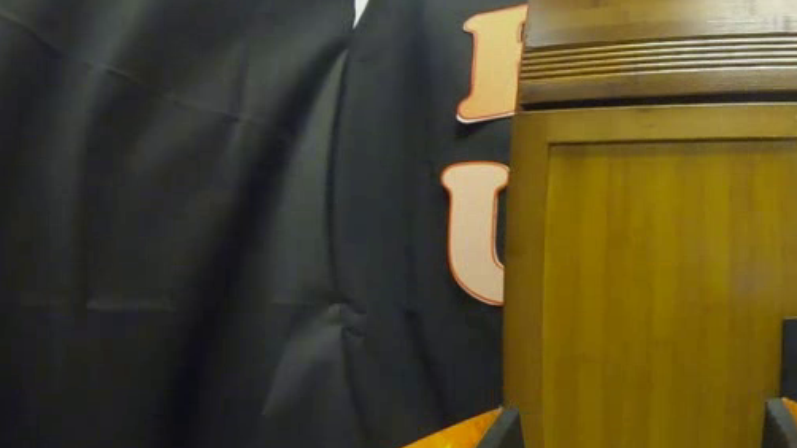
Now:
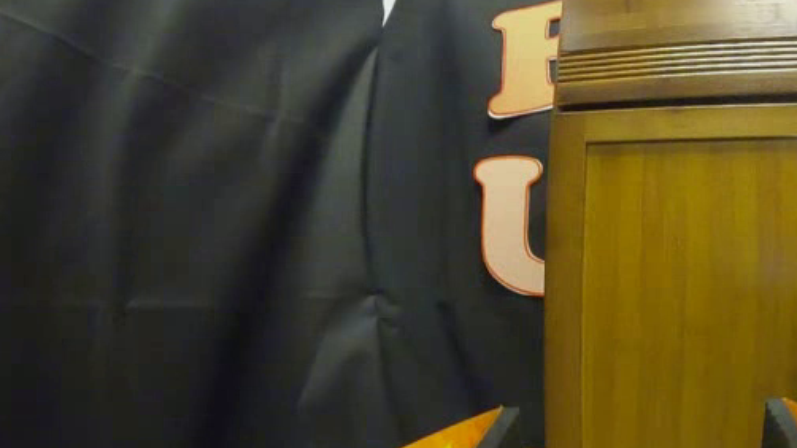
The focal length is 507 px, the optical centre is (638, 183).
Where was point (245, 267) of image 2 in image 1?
[208, 271]
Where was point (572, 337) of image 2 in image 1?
[533, 349]
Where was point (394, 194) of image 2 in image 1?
[360, 199]
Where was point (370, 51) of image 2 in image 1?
[340, 53]
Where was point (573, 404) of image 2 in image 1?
[535, 419]
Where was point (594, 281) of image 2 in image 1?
[556, 290]
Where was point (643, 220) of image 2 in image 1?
[608, 224]
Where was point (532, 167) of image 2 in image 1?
[500, 173]
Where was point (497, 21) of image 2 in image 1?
[469, 23]
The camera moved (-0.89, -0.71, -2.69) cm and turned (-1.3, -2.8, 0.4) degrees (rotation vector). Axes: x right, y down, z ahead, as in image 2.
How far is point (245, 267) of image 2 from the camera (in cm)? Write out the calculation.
In image 1: (208, 271)
Lens distortion: too large to triangulate
Depth: about 71.4 cm
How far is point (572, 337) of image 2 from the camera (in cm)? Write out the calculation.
In image 1: (533, 349)
Lens distortion: too large to triangulate
Depth: about 44.3 cm
